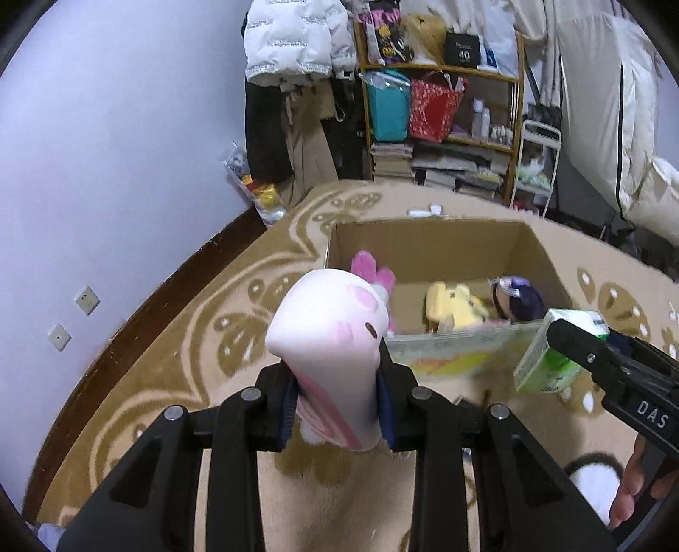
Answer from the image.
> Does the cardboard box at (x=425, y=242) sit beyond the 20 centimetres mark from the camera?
yes
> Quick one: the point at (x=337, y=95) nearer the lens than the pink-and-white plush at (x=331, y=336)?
no
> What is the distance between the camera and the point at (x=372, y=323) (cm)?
9.6
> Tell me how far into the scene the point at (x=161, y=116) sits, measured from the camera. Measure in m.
0.719
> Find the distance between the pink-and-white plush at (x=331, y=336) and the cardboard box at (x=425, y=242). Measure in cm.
24.2
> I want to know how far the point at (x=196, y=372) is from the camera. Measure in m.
0.299
